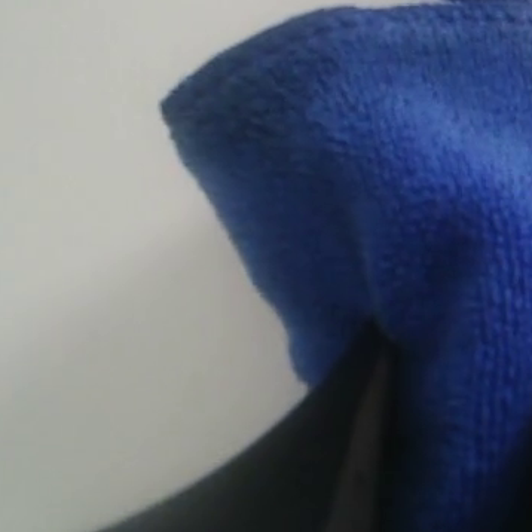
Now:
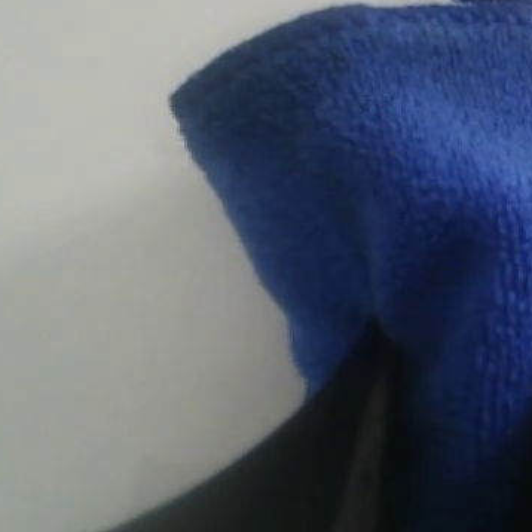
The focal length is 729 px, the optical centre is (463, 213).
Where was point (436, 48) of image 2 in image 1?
moved
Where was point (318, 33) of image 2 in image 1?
moved
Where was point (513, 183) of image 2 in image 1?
moved
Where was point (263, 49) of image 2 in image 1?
moved
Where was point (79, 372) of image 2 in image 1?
hidden
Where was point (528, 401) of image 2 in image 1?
moved
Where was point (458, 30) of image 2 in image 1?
moved
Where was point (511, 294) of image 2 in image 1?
moved
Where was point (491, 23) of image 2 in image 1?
moved
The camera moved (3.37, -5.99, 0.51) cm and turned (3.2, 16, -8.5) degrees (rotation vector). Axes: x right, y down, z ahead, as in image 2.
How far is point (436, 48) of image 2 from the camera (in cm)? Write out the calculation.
Match in image 1: it moved, so can't triangulate
Depth ≈ 10.2 cm
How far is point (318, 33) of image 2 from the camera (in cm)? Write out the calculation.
Match in image 1: it moved, so can't triangulate
Depth ≈ 10.0 cm
